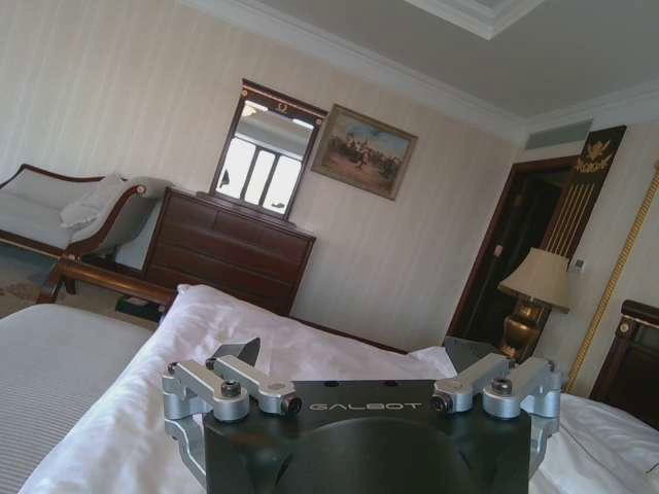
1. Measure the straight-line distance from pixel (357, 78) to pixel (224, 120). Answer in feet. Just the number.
3.8
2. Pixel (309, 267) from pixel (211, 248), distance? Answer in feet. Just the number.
3.0
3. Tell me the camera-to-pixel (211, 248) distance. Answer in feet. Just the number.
9.8
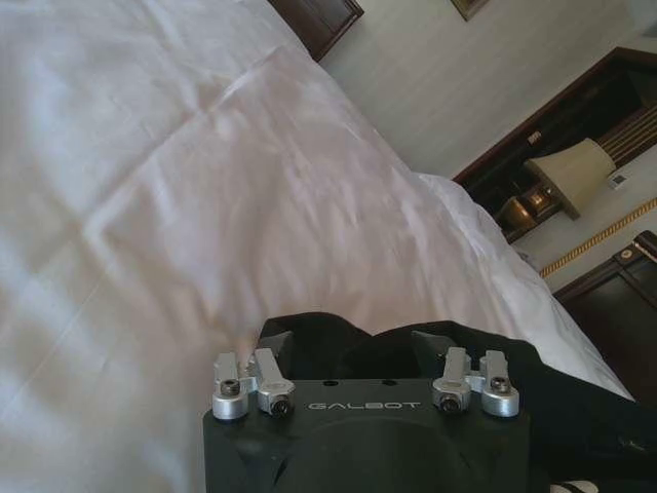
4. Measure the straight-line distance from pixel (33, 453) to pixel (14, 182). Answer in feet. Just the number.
0.4
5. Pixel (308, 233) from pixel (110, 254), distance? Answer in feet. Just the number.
0.7
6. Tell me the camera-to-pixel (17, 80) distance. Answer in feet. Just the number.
0.7
